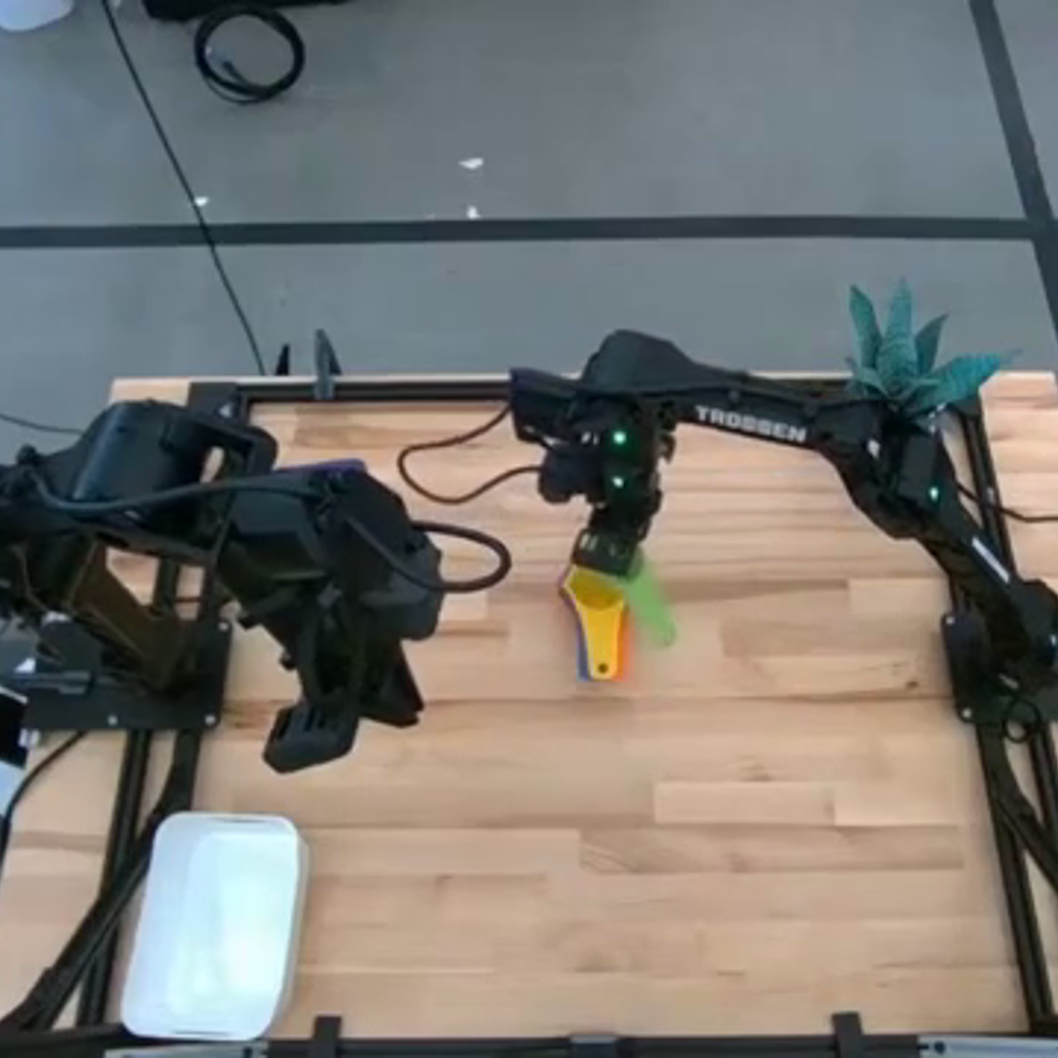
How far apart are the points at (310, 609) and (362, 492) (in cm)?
10.1
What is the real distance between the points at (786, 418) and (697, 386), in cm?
7.6
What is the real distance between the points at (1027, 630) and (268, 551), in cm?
71.8
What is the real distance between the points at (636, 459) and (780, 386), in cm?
15.6
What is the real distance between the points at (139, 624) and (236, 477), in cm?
42.7
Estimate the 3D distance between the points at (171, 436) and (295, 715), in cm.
17.0
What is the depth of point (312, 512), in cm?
46.4
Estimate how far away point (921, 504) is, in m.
0.753
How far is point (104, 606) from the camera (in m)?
0.765
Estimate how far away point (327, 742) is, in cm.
51.6
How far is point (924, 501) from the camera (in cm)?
75.4
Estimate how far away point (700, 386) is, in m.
0.759
